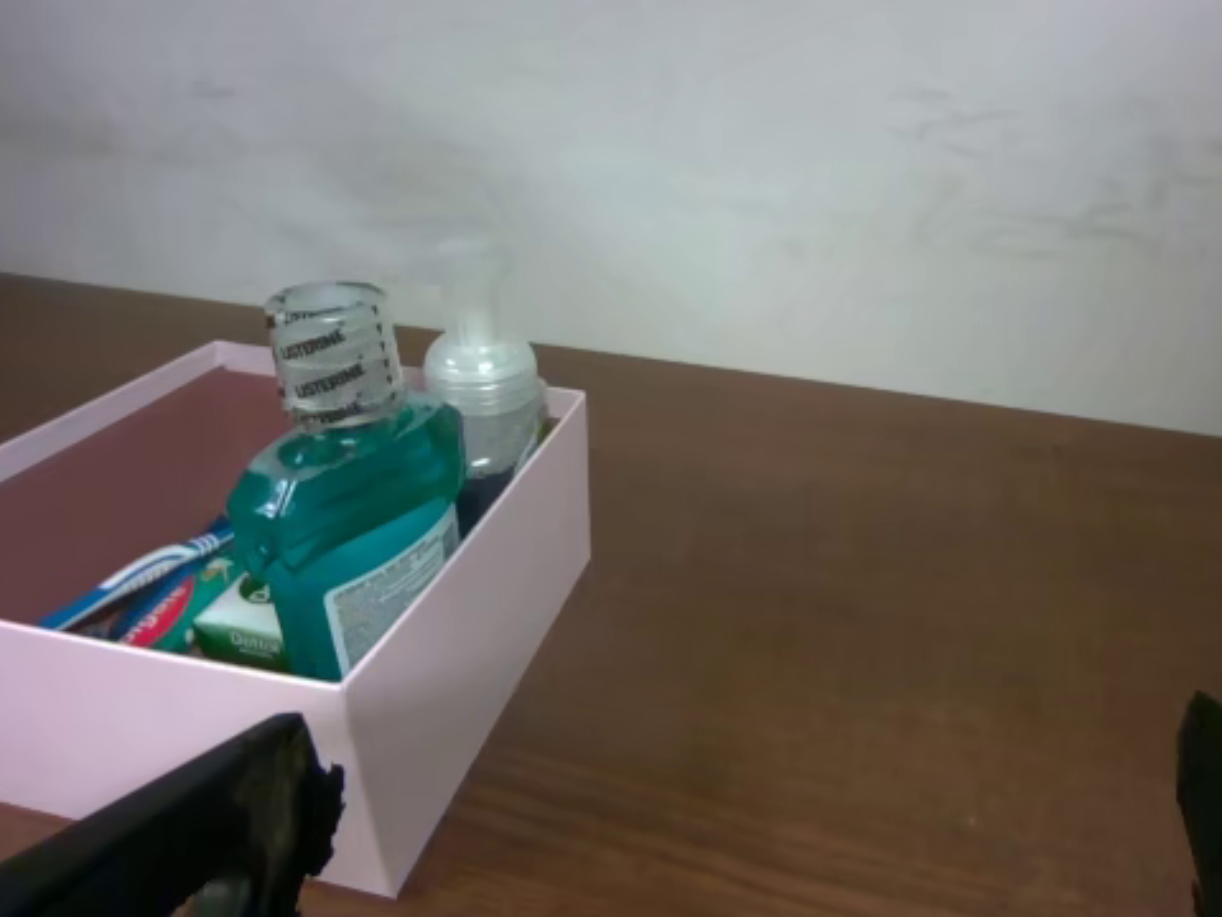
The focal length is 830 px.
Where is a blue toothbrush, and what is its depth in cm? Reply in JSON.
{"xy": [166, 559], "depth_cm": 36.3}
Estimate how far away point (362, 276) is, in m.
0.680
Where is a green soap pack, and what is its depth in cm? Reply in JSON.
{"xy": [240, 627], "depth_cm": 32.5}
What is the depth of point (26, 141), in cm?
68.8
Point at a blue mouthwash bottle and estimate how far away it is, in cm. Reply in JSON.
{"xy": [342, 508], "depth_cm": 23.4}
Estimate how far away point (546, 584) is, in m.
0.356
